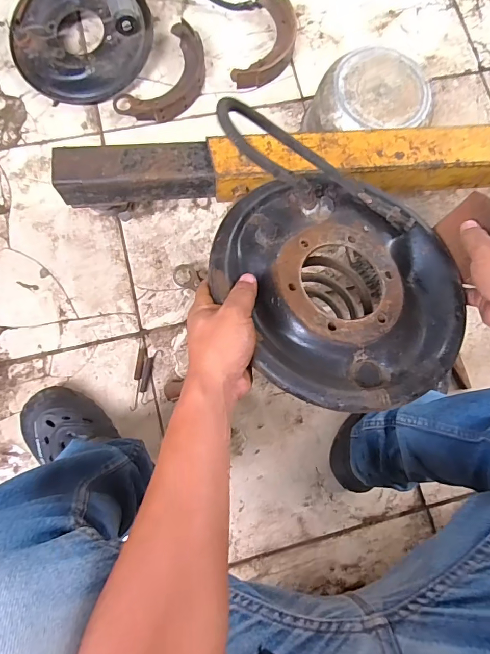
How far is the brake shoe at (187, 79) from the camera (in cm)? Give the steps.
Edge pixels: (190, 25), (120, 115)
Real span parallel to the image plane ≈ 22.1 cm
Span in the image = √((190 − 120)² + (115 − 25)²) = 114 px
Focal length ≈ 410 px
Distance from the camera = focal length × real span / span in the image = 410 × 22.1 / 114 = 79.5 cm
